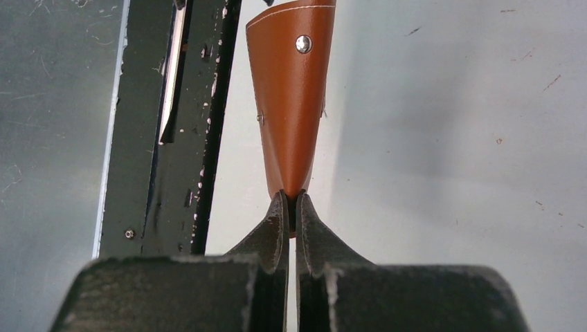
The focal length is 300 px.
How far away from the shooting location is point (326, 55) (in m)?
0.117

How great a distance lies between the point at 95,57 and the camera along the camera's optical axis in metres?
0.340

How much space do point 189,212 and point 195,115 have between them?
4.02 inches

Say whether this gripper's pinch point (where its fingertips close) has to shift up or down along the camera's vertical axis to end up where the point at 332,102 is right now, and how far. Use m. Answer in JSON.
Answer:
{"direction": "up", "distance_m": 0.075}

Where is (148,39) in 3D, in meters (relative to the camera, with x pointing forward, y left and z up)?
(0.321, 0.160, 0.138)

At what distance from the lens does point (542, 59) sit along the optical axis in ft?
0.761

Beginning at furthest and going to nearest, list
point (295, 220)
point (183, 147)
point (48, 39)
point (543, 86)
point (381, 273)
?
point (48, 39) → point (183, 147) → point (543, 86) → point (295, 220) → point (381, 273)

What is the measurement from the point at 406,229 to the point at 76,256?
0.372 metres

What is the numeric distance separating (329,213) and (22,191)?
388mm

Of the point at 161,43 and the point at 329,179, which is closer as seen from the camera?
the point at 329,179

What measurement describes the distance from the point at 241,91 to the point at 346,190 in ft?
0.464

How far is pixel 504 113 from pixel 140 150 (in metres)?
0.350

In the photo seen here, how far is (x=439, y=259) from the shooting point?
25.1 cm

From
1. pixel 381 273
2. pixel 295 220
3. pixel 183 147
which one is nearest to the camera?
pixel 381 273

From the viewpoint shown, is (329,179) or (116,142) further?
(116,142)

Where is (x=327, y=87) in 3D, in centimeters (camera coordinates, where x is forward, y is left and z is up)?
(27.6, -2.9, 7.3)

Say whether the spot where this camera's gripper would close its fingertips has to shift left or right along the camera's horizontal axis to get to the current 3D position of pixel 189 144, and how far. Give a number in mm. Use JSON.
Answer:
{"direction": "left", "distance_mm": 110}

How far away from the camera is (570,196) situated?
8.95 inches

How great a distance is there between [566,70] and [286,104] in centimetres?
24.2

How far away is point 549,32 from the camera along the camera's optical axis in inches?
9.08

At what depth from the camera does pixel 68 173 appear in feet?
1.158

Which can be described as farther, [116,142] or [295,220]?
[116,142]

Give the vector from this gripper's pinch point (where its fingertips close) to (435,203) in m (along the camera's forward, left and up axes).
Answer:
(0.103, -0.120, -0.014)

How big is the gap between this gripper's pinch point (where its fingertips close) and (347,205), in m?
0.133

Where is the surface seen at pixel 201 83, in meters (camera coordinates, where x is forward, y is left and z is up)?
(0.308, 0.098, 0.086)

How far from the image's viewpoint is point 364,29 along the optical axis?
0.877 ft

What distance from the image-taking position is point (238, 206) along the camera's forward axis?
0.983 ft
